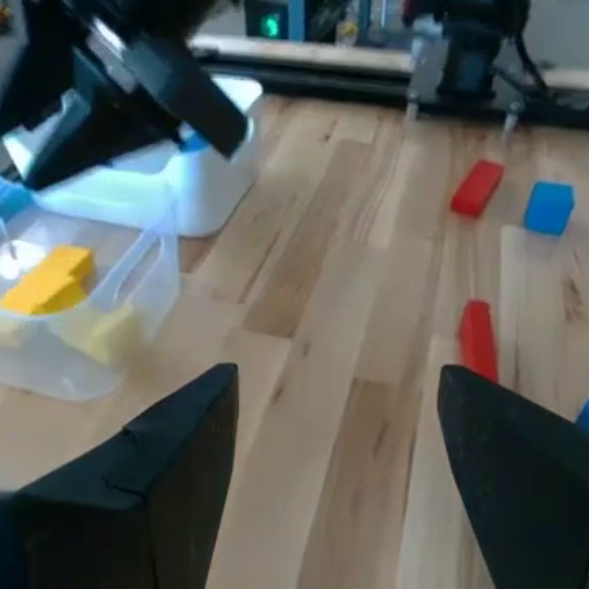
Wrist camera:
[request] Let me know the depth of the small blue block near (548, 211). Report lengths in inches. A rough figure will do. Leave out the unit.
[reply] 17
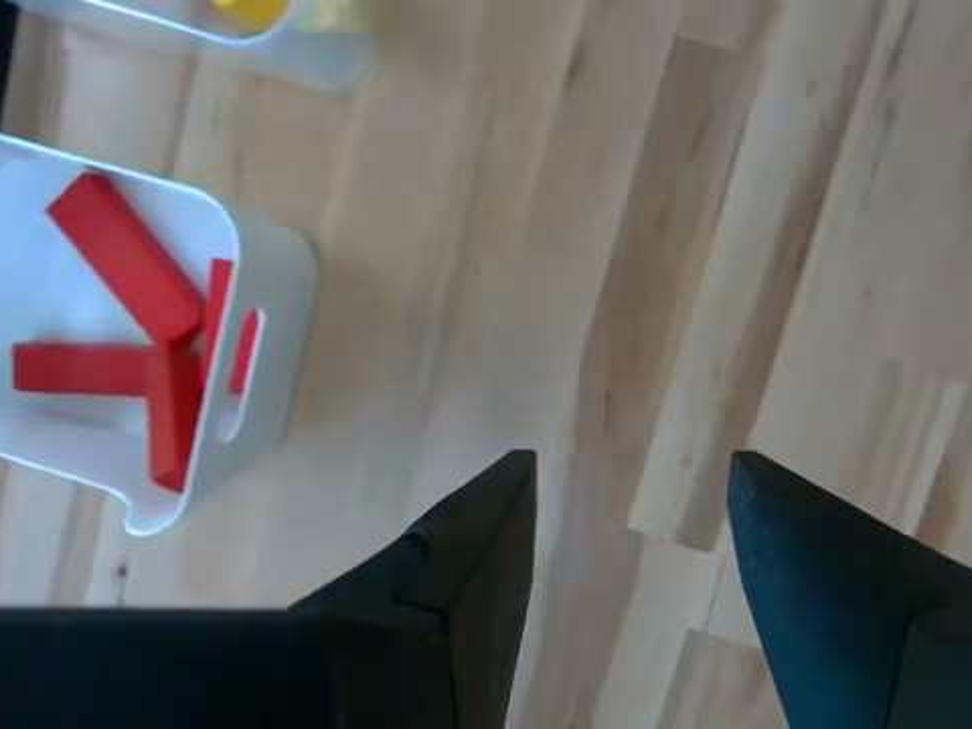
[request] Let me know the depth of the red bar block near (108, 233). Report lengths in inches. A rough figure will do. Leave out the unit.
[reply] 12
